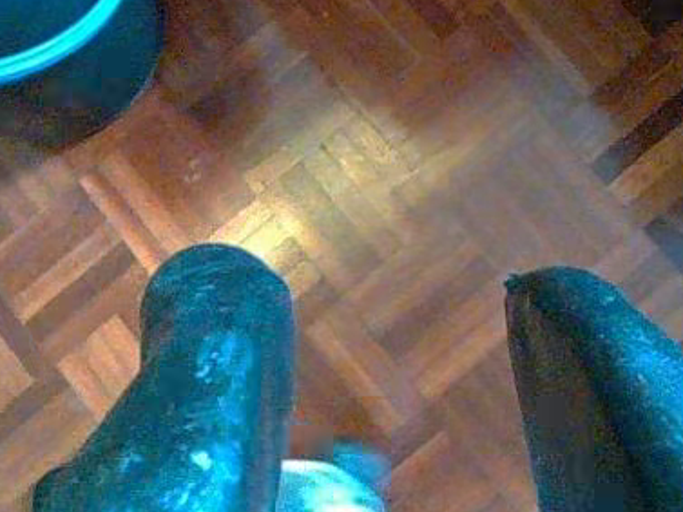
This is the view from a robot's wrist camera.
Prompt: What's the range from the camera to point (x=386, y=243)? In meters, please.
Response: 0.681 meters

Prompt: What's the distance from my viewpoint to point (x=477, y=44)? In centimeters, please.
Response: 67.6 centimeters

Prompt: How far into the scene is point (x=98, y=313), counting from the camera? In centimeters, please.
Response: 72.0 centimeters

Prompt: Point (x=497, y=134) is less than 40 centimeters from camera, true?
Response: no

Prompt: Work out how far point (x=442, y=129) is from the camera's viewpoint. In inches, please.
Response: 26.7 inches

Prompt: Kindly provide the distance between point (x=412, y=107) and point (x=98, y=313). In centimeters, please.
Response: 36.1 centimeters

